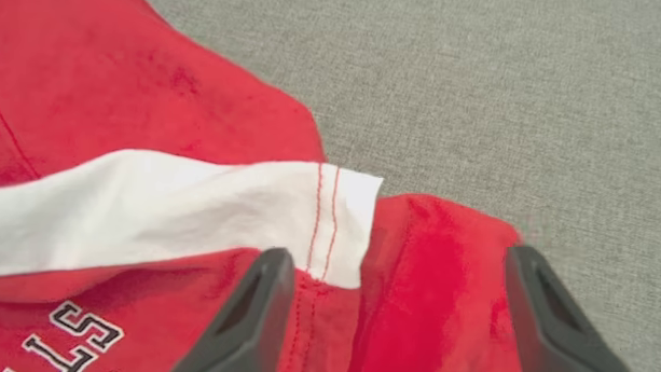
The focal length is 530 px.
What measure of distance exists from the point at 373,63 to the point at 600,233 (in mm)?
129

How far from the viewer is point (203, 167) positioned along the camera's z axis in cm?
15.4

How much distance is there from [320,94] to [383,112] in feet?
0.100

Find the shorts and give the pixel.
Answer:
(68,112)

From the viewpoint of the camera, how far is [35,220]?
0.150 m

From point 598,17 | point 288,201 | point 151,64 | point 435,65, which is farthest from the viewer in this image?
point 598,17

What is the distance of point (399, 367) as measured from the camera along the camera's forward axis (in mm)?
166

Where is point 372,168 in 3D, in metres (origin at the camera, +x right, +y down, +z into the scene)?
(0.018, -0.007, 0.227)

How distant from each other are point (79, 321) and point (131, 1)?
105mm

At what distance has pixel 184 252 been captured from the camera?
5.96 inches

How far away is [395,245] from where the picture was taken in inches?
7.11

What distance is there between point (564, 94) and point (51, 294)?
0.732 ft

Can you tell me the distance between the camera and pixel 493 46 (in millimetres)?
264

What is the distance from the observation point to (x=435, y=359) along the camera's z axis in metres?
0.162

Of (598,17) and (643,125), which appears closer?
(643,125)

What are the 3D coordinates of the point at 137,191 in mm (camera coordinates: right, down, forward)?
(-53, 2, 152)

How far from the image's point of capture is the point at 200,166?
155 millimetres

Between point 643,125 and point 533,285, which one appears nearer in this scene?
point 533,285
